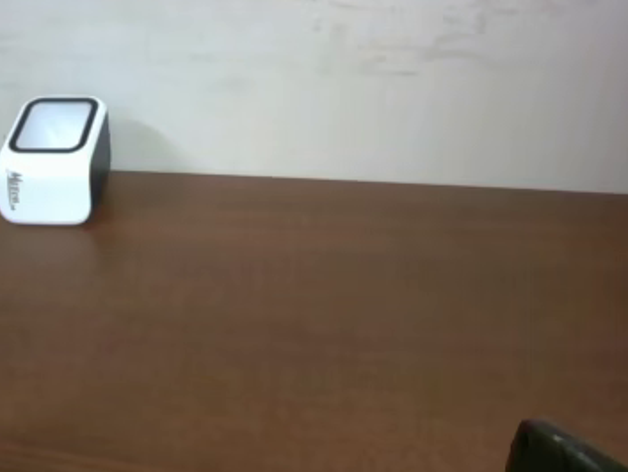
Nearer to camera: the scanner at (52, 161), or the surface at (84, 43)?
scanner at (52, 161)
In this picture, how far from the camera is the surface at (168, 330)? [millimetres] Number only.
389
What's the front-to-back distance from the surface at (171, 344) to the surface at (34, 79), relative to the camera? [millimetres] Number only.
200
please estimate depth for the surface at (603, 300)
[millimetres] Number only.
468
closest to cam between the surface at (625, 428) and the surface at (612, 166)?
surface at (625, 428)
